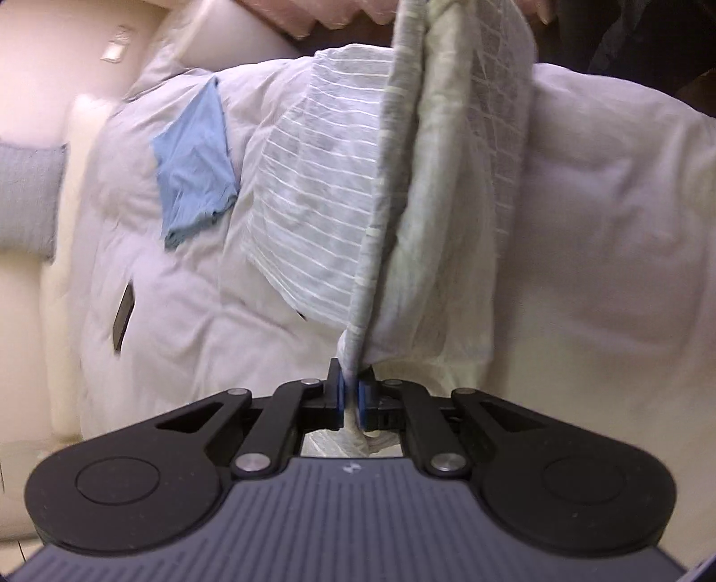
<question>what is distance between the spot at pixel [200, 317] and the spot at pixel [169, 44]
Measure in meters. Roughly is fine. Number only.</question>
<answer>0.95</answer>
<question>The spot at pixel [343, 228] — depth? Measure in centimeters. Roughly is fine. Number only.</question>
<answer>32</answer>
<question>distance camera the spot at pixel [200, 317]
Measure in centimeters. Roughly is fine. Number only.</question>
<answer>53</answer>
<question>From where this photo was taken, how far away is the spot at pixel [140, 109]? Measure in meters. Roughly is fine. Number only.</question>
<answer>0.65</answer>
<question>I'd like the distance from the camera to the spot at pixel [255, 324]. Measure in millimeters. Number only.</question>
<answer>459</answer>
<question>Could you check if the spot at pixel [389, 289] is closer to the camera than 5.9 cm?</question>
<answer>no</answer>
